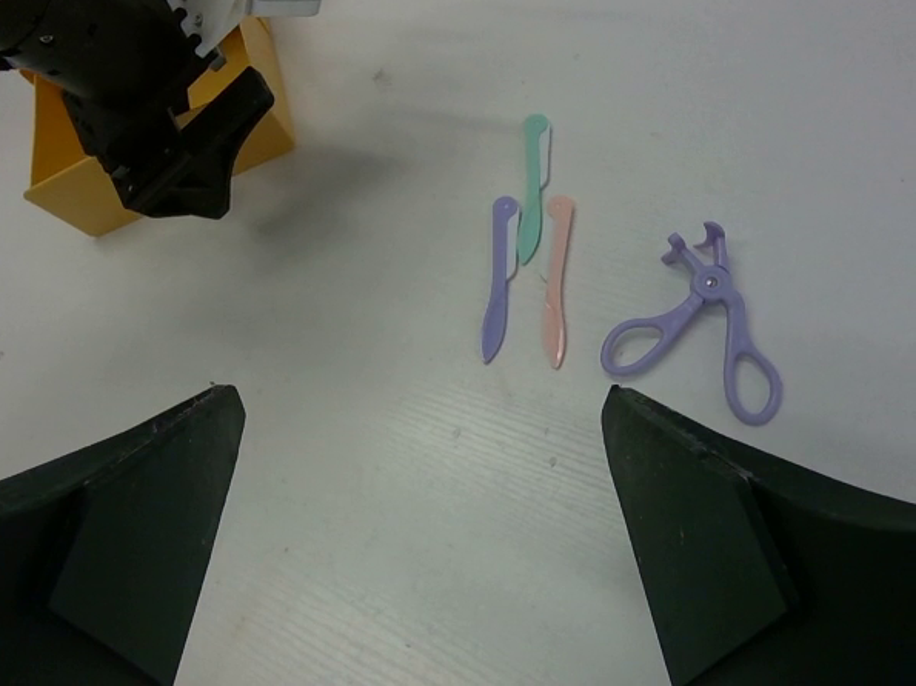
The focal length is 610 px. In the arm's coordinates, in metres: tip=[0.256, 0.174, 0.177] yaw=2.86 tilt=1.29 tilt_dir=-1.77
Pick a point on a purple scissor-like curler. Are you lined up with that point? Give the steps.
Purple scissor-like curler: at (712, 286)
Where the gripper would land if lowered straight down: (522, 494)
Error right in the image ≈ 0.104 m
Error up in the image ≈ 0.096 m
Image right, in the arm's axes = (cos(yaw), sin(yaw)) = (cos(2.86), sin(2.86)) = (-0.961, 0.278)
Image up, in the arm's axes = (-sin(yaw), cos(yaw)) = (-0.278, -0.961)
Move = error right × image right + error up × image up = 0.104 × (-0.961, 0.278) + 0.096 × (-0.278, -0.961) = (-0.127, -0.063) m
Target = tip + move = (0.256, 0.174) + (-0.127, -0.063) = (0.129, 0.111) m
Length of the move = √((-0.127)² + (-0.063)²) = 0.142 m
Lined up (within 0.02 m)? 0.142 ≥ 0.02, so no
